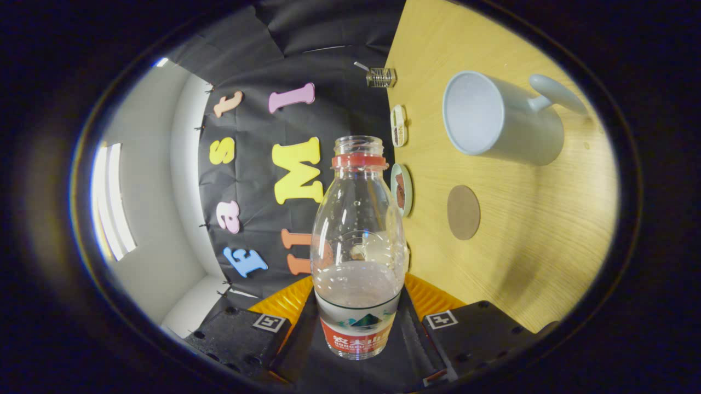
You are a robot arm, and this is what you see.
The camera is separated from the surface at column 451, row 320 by 6.2 cm.
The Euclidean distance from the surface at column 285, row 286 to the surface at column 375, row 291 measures 119.8 cm.
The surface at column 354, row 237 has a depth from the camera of 9.3 cm.
